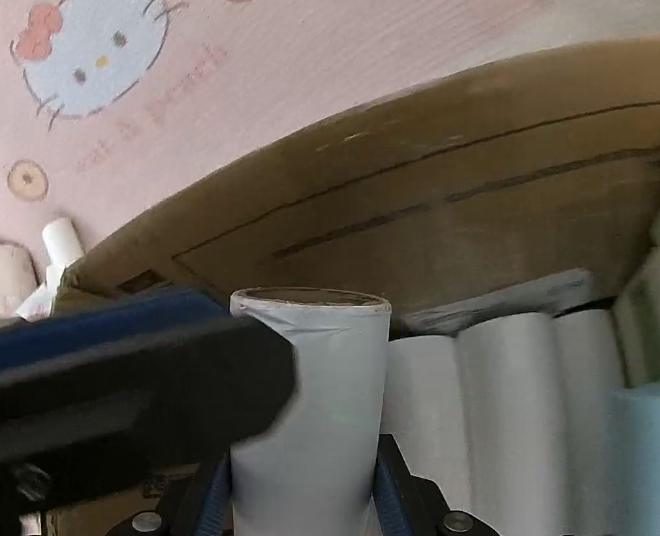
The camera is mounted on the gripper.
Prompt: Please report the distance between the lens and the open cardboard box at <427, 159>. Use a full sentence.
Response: The camera sees the open cardboard box at <427, 159> at a depth of 9.9 cm.

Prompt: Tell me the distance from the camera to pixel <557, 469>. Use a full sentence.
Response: The photo places pixel <557, 469> at a depth of 12.4 cm.

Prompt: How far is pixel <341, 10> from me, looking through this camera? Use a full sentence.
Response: From the lens, pixel <341, 10> is about 31.2 cm away.

